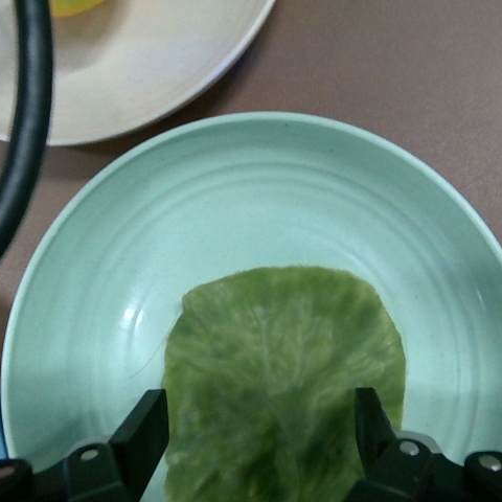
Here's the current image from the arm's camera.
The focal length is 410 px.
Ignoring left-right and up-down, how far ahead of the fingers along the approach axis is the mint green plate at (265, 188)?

0.014 m

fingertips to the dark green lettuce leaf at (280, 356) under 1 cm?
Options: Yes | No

No

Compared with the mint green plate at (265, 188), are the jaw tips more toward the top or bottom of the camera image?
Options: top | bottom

bottom

